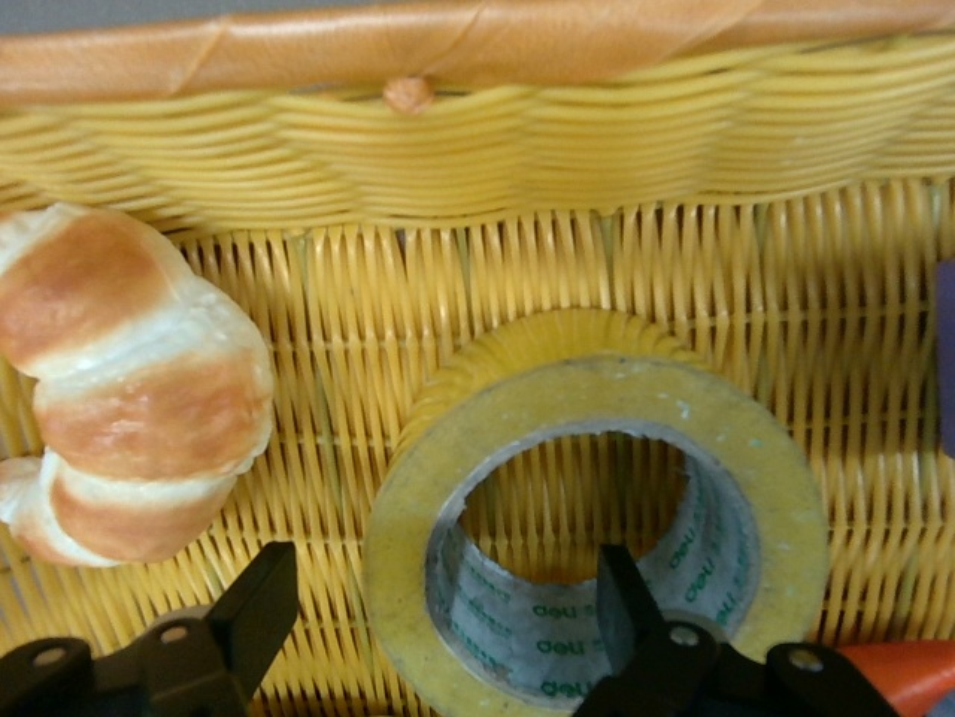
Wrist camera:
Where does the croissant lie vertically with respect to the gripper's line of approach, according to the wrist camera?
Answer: Up: 5.8 centimeters.
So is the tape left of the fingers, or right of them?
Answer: Right.
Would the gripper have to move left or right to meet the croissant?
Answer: Left.
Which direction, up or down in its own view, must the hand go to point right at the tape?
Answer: Up.
